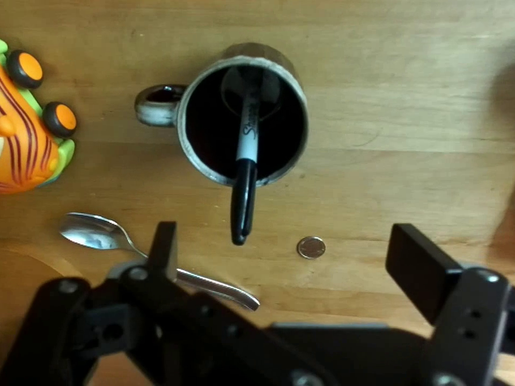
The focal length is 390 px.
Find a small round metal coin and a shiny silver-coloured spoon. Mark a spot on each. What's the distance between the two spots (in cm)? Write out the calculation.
Small round metal coin: at (311, 246), depth ≈ 35.3 cm
Shiny silver-coloured spoon: at (92, 231), depth ≈ 36.3 cm
Gap in the image plane ≈ 20.0 cm
Depth gap = 36.3 − 35.3 = 1.0 cm
Total distance = √(gap in the image plane² + depth gap²) = √(20.0² + 1.0²) = 20.0 cm
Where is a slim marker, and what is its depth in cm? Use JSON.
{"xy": [245, 166], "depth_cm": 22.6}
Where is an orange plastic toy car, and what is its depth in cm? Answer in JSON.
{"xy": [2, 128], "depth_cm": 27.4}
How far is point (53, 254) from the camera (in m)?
0.40
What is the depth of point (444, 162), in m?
0.30
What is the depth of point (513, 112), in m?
0.27
